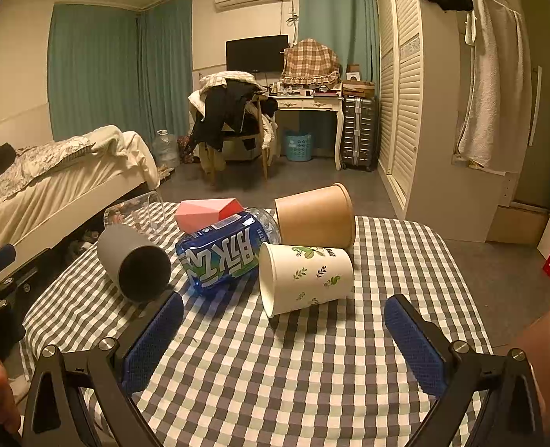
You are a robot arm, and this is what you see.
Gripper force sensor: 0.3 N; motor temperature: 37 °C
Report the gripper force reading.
0.3 N

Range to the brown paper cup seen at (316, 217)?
27.6 centimetres.

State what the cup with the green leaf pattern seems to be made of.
Paper or thin card

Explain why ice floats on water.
Ice is less dense than liquid water because water expands as it freezes.

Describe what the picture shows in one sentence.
A two-fingered gripper reaches over a checkered cloth holding several cups, a blue can and a pinkish-red block, with a bed, a desk and curtains in the room behind.

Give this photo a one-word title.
Clutter

